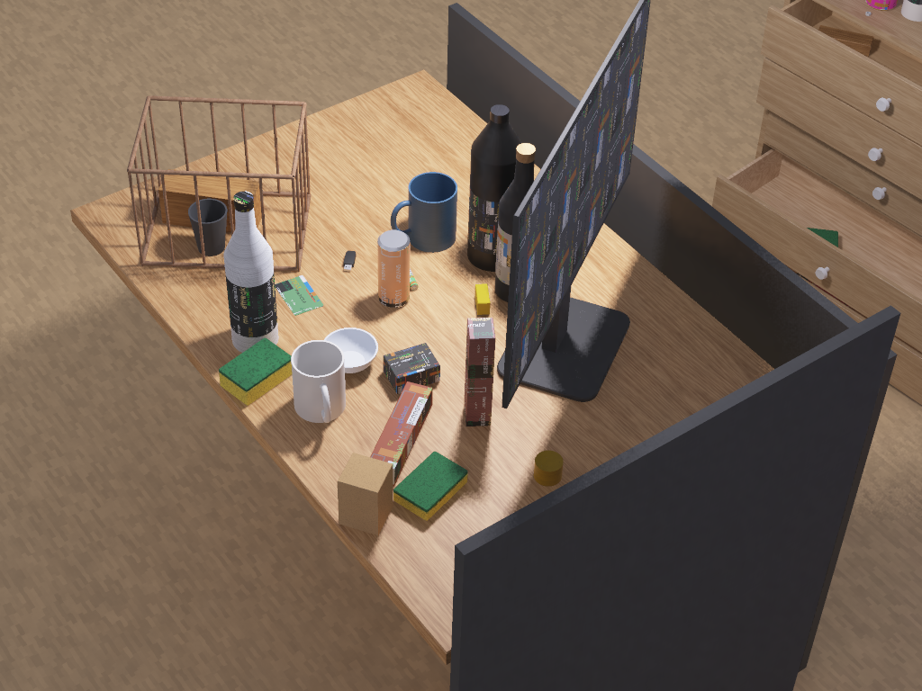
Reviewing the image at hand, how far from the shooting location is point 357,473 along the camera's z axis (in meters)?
2.455

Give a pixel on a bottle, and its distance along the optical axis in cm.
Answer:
(490,185), 278.5 cm

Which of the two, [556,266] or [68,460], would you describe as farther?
[68,460]

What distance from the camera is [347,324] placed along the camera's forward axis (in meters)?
2.815

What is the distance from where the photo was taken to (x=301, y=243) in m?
2.924

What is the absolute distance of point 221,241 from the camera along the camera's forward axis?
2.914 metres

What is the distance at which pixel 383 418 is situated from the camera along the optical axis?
2.666 metres

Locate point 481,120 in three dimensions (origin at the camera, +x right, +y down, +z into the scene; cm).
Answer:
(3.8, -42.9, 322.1)

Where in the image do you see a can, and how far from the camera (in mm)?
(393, 268), 2778 mm

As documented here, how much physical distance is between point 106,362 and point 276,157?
0.969 metres

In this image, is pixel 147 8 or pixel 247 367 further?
pixel 147 8

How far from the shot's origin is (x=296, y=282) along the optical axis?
9.459ft

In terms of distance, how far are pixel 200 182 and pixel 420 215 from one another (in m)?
0.394

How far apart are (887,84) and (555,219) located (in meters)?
1.297

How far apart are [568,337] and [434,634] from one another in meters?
0.628

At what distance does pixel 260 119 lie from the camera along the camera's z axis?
439.2 centimetres

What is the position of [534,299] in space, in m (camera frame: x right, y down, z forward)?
(0.106, -0.067, 2.453)

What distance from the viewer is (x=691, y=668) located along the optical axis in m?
2.793

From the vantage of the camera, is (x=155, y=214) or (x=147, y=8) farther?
(x=147, y=8)
